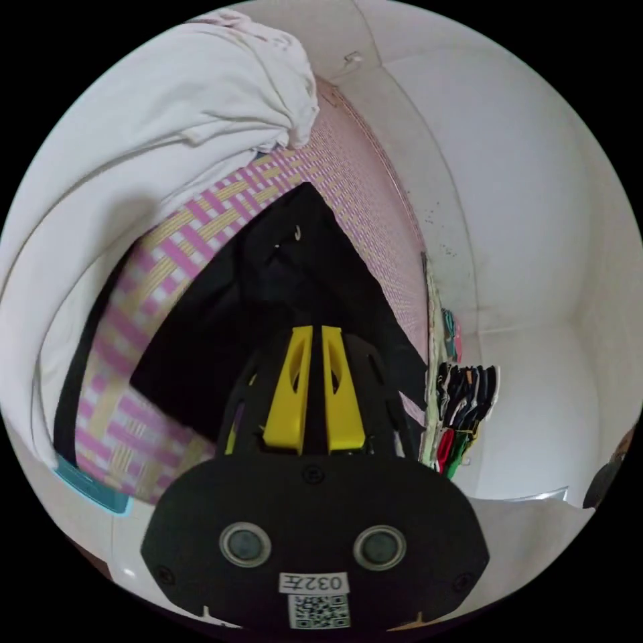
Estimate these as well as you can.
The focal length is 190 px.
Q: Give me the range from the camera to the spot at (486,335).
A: approx. 238 centimeters
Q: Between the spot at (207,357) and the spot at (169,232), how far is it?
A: approx. 15 centimeters
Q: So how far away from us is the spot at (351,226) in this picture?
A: approx. 52 centimeters
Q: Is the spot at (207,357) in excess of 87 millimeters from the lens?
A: yes
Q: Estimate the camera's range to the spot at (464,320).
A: approx. 245 centimeters
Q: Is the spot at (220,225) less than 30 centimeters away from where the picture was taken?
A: yes
